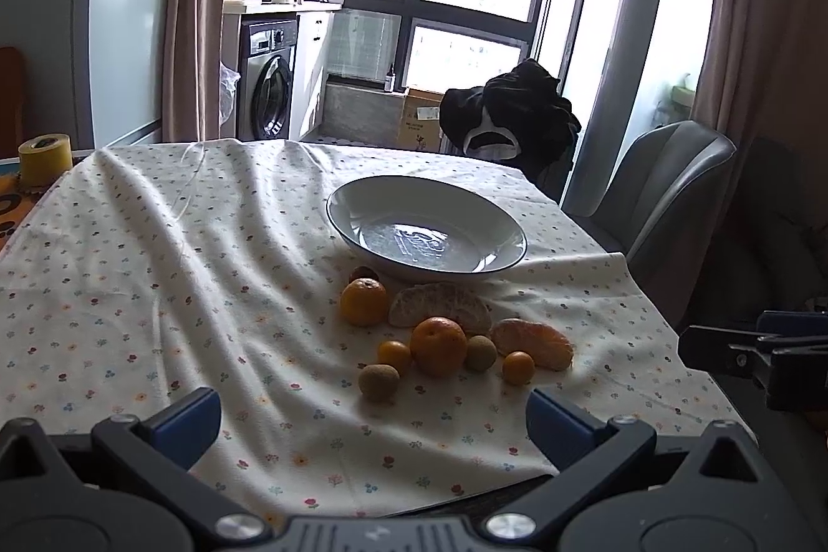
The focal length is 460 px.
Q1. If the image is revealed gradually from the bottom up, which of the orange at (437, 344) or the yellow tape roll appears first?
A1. the orange

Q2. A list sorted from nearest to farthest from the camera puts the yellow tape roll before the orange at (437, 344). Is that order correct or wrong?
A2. wrong

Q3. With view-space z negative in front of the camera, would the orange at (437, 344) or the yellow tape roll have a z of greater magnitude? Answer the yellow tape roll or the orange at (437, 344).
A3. the yellow tape roll

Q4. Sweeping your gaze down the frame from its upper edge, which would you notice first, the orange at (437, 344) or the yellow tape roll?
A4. the yellow tape roll

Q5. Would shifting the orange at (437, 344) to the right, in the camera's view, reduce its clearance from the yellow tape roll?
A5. no

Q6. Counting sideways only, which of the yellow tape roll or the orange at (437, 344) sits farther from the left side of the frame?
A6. the orange

